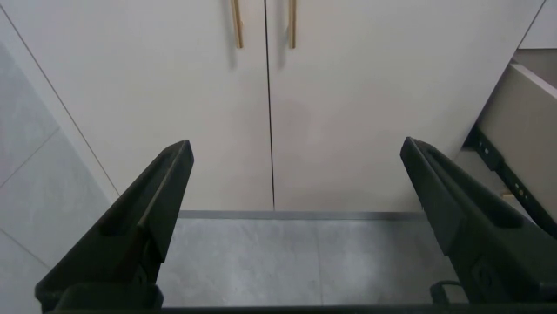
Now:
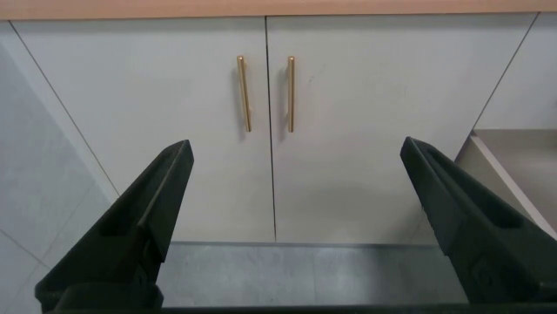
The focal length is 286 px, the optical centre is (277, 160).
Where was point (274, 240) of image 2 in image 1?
[273, 208]
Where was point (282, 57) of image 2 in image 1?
out of view
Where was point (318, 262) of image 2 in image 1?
[322, 235]
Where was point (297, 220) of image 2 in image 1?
[299, 180]
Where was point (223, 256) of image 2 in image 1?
[215, 230]
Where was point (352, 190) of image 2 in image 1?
[365, 139]
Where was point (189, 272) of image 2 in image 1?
[176, 246]
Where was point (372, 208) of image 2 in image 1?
[386, 165]
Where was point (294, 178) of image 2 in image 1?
[296, 122]
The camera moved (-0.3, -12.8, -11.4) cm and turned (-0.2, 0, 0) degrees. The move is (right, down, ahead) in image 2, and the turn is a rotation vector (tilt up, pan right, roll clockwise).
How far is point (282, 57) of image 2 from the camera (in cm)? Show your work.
Same point in image 1: out of view, so can't triangulate
Estimated depth: about 49.9 cm
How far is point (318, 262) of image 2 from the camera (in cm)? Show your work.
Same point in image 1: (322, 235)
Lens distortion: small
Corrected for the turn = (322, 235) rotated by (0.2, 0, 0) degrees = (322, 234)
Parallax in y = 234 - 262 = -28 px
Pixels from centre = 234 - 160 = 74 px
Depth = (focal length * move down - pixels from centre * move ahead) / parallax = (286 * (-12.8) - 74 * (-11.4)) / (-28) = (-3660.8 - (-843.6)) / (-28) = -2817.2 / (-28) = 100.6 cm
